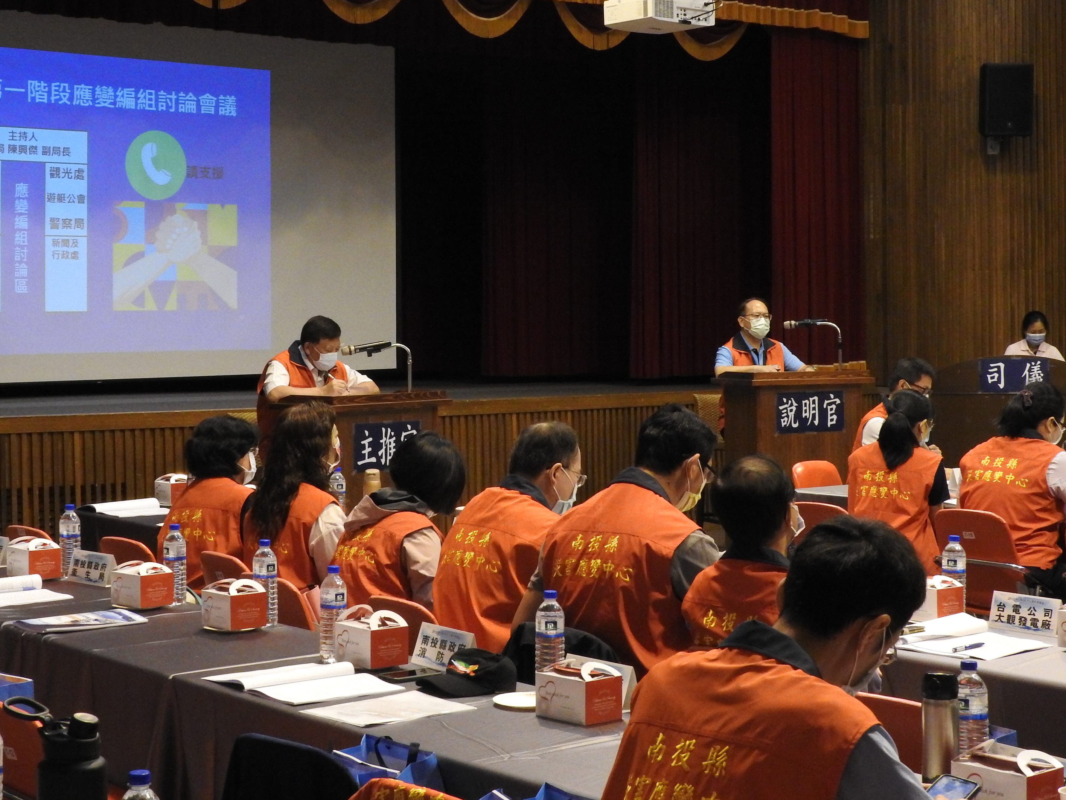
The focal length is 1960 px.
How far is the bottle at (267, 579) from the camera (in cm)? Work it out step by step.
Edges: (267, 538), (267, 625)
Physical span parallel to the image plane ≈ 23.0 cm
Apparent span = 625 − 538 = 87 px
Depth = focal length × physical span ÷ apparent span = 1960 × 23.0 ÷ 87 = 518.2 cm
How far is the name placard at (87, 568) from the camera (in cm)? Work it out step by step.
Edges: (71, 560), (116, 567)
Physical span parallel to the image plane ≈ 13.8 cm
Apparent span = √((116 − 71)² + (567 − 560)²) = 46 px
Depth = focal length × physical span ÷ apparent span = 1960 × 13.8 ÷ 46 = 588.0 cm
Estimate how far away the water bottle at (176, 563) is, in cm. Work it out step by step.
Edges: (175, 523), (174, 603)
Physical span parallel to the image plane ≈ 23.1 cm
Apparent span = √((175 − 174)² + (603 − 523)²) = 80 px
Depth = focal length × physical span ÷ apparent span = 1960 × 23.1 ÷ 80 = 566.0 cm
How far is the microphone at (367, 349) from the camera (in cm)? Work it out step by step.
Edges: (340, 351), (395, 344)
Physical span parallel to the image plane ≈ 25.8 cm
Apparent span = √((395 − 340)² + (351 − 344)²) = 55 px
Depth = focal length × physical span ÷ apparent span = 1960 × 25.8 ÷ 55 = 919.4 cm
